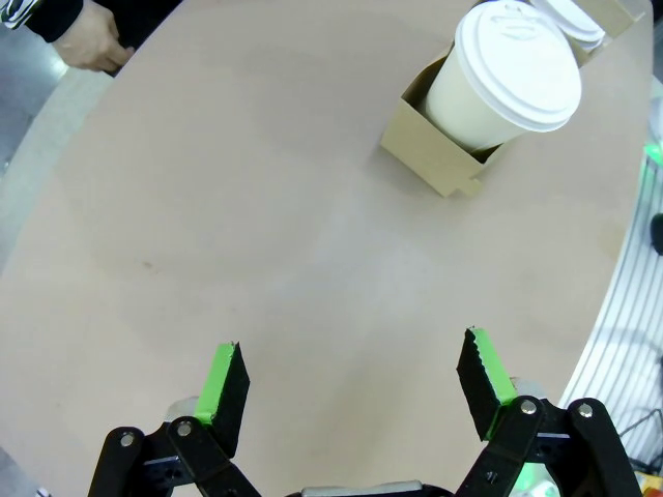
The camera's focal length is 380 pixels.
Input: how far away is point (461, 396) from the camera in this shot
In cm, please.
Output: About 32.5 centimetres
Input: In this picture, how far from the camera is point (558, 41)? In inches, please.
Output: About 6.8 inches
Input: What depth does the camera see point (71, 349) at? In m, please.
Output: About 0.313 metres
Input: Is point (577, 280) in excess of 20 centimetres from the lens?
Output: Yep
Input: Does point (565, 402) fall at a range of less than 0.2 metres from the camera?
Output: Nope
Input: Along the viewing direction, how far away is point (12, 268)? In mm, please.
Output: About 318 millimetres
